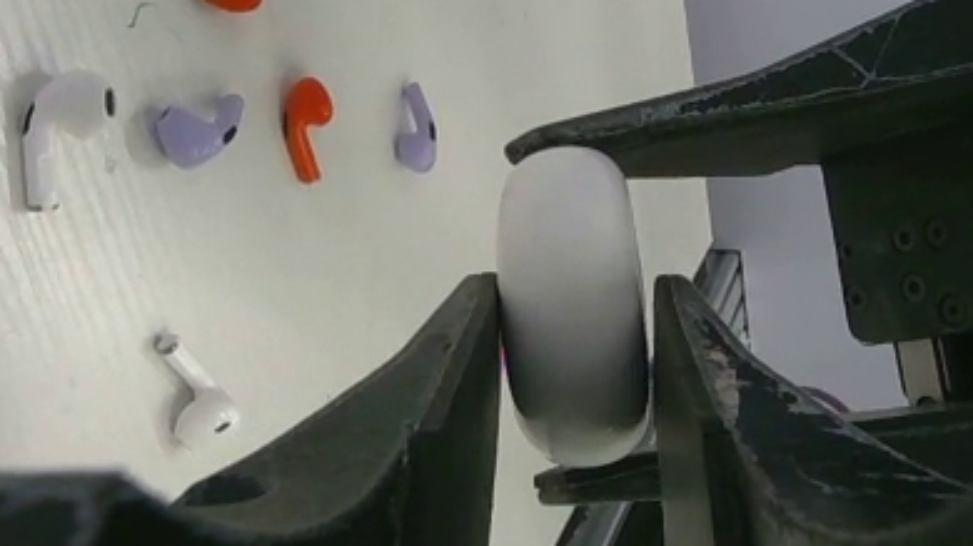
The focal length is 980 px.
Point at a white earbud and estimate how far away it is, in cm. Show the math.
Pixel: (71, 105)
Edges: (26, 184), (93, 73)
Apparent size = √((93 − 26)² + (184 − 73)²) = 130 px
Actual size ≈ 2.8 cm
Depth = focal length × actual size / apparent size = 980 × 2.8 / 130 = 21.1 cm
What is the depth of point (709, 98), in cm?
16.1
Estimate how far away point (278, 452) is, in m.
0.08
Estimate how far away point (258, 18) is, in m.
0.29
